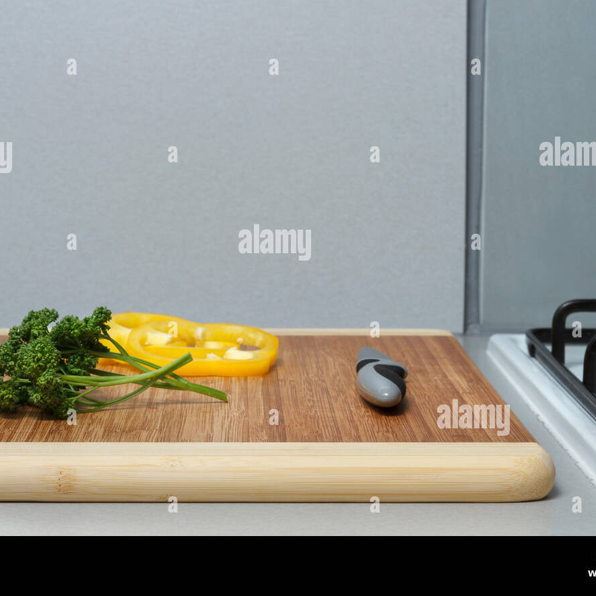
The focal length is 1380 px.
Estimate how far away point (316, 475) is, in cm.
74.6
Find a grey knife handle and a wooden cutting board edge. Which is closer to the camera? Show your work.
Grey knife handle: at (380, 379), depth ≈ 84.6 cm
Wooden cutting board edge: at (213, 465), depth ≈ 74.9 cm
Depths: 74.9 < 84.6
Closer: wooden cutting board edge
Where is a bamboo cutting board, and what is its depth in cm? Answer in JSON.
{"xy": [224, 440], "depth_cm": 78.0}
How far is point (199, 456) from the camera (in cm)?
75.4
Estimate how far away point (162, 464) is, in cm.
75.0
